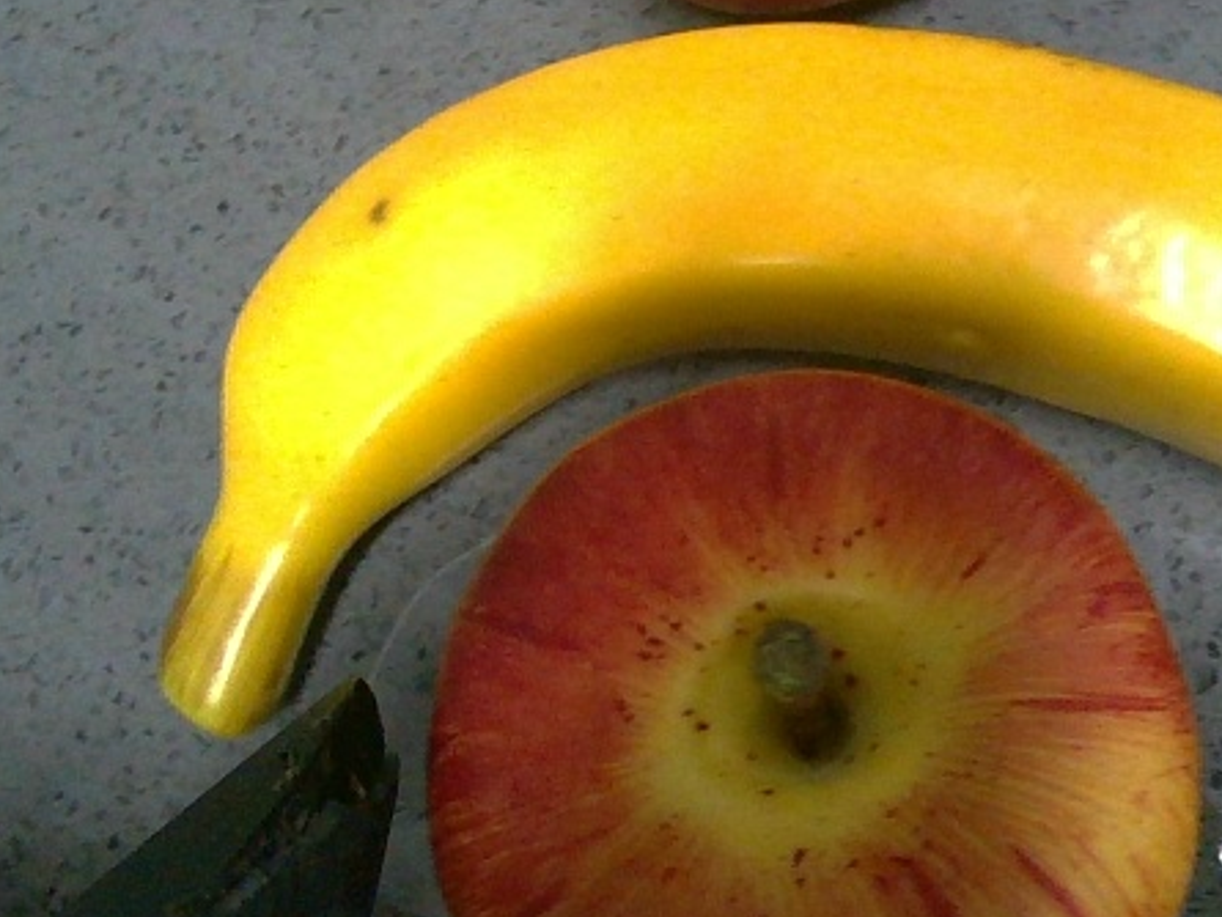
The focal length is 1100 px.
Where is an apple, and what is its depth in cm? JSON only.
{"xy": [816, 731], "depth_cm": 8.8}
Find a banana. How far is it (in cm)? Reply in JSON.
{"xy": [1195, 270], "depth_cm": 11.7}
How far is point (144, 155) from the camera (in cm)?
18.7
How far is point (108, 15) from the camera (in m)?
0.20
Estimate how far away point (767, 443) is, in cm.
9.5
